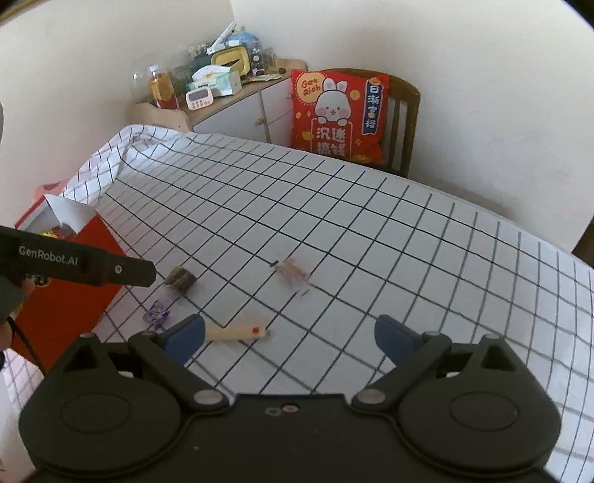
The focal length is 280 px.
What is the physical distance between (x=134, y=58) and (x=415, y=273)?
1.024 metres

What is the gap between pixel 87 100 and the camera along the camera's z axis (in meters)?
0.588

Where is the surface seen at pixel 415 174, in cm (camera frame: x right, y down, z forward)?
(48.5, -31.2, 98.2)

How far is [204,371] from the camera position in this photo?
245 millimetres

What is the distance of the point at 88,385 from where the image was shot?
5.0cm

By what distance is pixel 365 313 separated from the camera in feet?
0.877

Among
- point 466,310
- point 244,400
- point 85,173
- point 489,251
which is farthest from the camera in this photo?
point 85,173

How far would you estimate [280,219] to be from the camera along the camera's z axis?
37.2 cm

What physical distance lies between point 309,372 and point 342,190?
0.866 feet

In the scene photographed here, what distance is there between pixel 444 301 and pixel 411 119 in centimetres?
74.4

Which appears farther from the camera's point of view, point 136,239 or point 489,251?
point 136,239

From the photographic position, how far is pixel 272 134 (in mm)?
919

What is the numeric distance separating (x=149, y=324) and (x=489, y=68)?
41.20 inches

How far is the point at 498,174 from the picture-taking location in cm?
75.8

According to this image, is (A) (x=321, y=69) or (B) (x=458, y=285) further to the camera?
(A) (x=321, y=69)

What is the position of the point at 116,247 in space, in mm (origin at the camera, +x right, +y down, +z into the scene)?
(-231, -9, 310)

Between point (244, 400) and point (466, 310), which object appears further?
point (466, 310)

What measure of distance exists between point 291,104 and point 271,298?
0.876m

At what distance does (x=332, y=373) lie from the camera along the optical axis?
0.759ft

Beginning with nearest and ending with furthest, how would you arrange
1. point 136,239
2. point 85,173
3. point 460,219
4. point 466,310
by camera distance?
point 466,310, point 460,219, point 136,239, point 85,173

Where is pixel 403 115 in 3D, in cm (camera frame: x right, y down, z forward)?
(37.6, -46.9, 80.1)

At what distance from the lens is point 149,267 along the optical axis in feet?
0.564

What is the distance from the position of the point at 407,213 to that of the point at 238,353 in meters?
0.275
